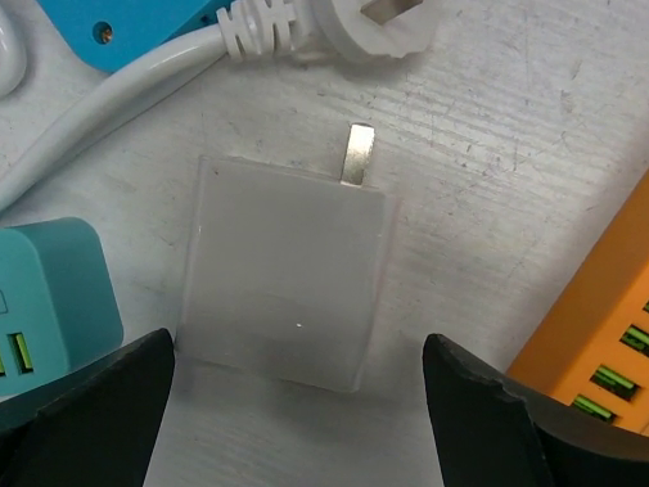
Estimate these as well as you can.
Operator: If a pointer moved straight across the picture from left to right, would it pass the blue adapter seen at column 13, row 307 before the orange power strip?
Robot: Yes.
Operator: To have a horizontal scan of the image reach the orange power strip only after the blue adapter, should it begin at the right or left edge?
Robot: Left.
